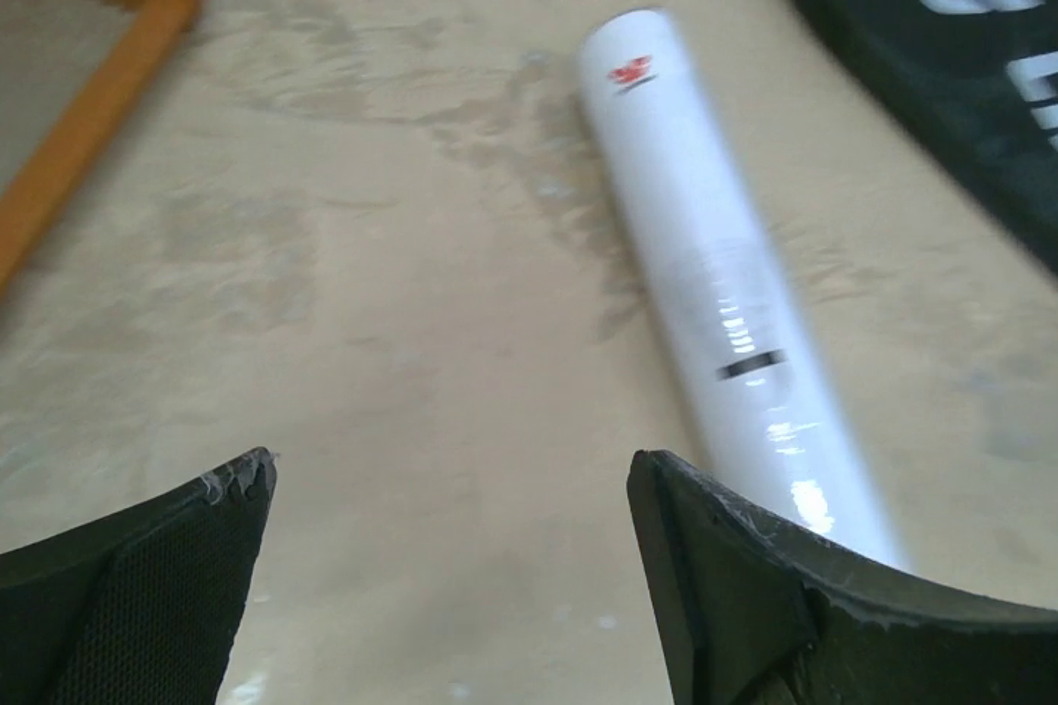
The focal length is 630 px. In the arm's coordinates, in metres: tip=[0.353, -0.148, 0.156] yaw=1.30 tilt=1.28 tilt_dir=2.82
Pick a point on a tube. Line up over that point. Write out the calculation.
Tube: pixel (776, 434)
Going straight down, the gripper lands at: (428, 555)
Offset right in the image: about 0.145 m
Offset up in the image: about 0.046 m
Image right, in the arm's axes = (cos(yaw), sin(yaw)) = (cos(1.30), sin(1.30)) = (0.267, 0.964)
Image up, in the arm's axes = (-sin(yaw), cos(yaw)) = (-0.964, 0.267)
Move = offset right * image right + offset up * image up = 0.145 * (0.267, 0.964) + 0.046 * (-0.964, 0.267) = (-0.006, 0.152) m
Target = tip + move = (0.353, -0.148) + (-0.006, 0.152) = (0.347, 0.004) m
Length of the move = sqrt((-0.006)^2 + 0.152^2) = 0.152 m
Lined up before the move (within 0.02 m)? 0.152 >= 0.02, so no
